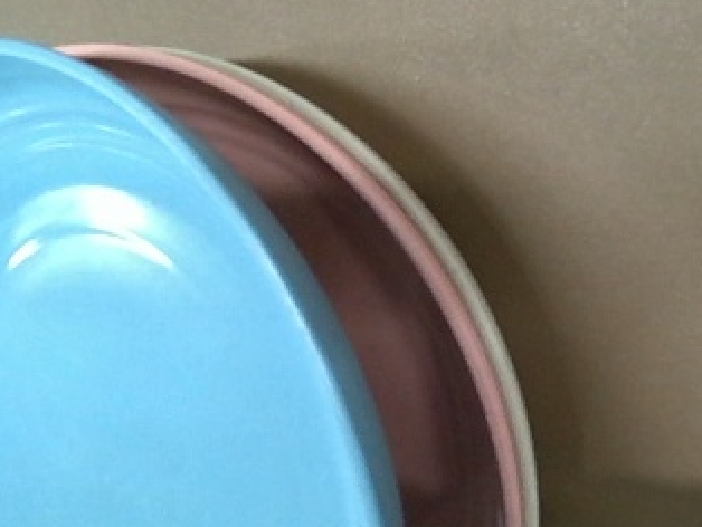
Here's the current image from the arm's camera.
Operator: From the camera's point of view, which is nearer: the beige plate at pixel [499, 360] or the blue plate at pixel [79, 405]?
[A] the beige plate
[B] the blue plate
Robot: [A]
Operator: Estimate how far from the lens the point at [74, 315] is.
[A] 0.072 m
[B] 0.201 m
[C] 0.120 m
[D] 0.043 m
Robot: [B]
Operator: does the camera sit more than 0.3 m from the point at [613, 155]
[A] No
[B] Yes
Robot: [A]
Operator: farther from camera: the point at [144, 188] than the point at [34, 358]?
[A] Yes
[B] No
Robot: [B]
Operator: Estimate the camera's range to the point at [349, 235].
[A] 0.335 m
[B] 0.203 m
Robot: [B]
